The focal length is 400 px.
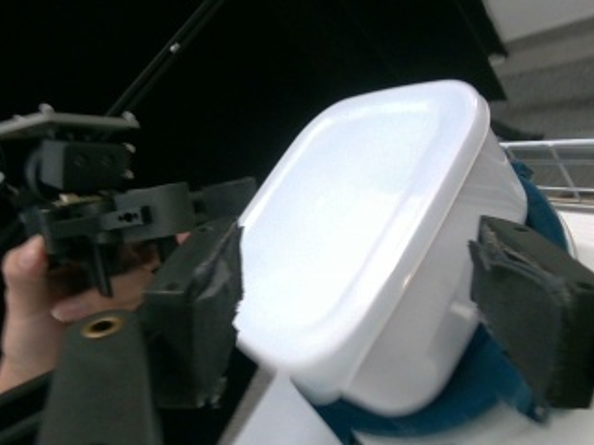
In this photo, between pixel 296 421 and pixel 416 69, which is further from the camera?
pixel 416 69

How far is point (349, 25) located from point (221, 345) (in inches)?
56.72

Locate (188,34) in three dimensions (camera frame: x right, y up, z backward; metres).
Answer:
(-0.290, 0.507, -1.101)

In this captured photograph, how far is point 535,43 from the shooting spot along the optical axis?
6.138 ft

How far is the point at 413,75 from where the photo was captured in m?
1.476

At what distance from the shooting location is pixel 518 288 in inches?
3.16

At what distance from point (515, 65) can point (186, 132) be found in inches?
64.11

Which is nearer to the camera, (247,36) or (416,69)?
(247,36)

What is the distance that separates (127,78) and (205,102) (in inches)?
8.04

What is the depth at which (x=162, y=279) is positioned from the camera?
0.077 m

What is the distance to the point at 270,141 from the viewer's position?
1.274m

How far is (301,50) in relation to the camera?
1.284 m

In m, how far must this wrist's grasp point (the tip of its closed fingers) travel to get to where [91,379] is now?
0.071

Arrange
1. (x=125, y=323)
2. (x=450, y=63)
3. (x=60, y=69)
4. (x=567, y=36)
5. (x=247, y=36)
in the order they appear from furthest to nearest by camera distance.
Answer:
1. (x=567, y=36)
2. (x=450, y=63)
3. (x=247, y=36)
4. (x=60, y=69)
5. (x=125, y=323)

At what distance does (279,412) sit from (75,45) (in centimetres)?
96.7

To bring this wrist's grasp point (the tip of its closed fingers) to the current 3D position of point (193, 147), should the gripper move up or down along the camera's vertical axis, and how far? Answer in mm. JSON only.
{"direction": "up", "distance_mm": 222}

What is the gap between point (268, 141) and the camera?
1.272 meters

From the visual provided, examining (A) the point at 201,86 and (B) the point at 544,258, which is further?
(A) the point at 201,86

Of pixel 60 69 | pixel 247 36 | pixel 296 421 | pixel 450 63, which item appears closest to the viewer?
pixel 296 421

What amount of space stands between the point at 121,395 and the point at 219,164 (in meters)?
1.187

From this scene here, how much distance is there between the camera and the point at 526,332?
3.07 inches

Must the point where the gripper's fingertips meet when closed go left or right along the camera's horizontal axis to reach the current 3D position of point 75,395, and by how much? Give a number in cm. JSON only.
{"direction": "left", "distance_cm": 4.7}

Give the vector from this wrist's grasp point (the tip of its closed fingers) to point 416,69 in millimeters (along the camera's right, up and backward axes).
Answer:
(426, 573, -1345)

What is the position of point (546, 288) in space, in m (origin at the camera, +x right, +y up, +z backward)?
(0.046, -0.012, -0.071)

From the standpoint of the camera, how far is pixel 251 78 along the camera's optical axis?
3.998ft

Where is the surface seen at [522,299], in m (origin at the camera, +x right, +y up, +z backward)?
(0.046, -0.016, -0.079)

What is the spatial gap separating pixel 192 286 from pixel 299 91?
1.303 m
